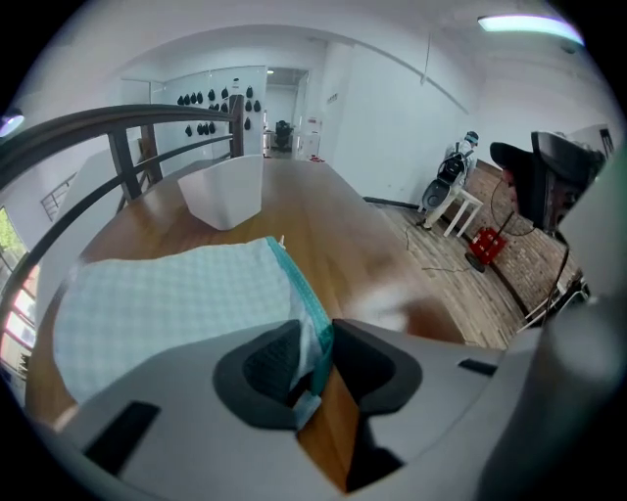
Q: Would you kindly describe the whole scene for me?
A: A gripper is at the edge of a wooden table, holding the edge of a pale fabric item, with a white container standing further back. Beyond the table is a bright room with white walls, a section of brick wall, and a person near a small white stool on the right. Several dark items hang on the wall in the background.
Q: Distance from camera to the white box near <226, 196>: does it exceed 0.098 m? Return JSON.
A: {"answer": true}
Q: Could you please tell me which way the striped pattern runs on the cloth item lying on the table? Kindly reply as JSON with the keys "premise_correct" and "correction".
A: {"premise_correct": false, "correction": "The cloth item on the table has a checked pattern, not a striped one."}
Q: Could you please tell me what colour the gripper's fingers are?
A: Black or dark grey
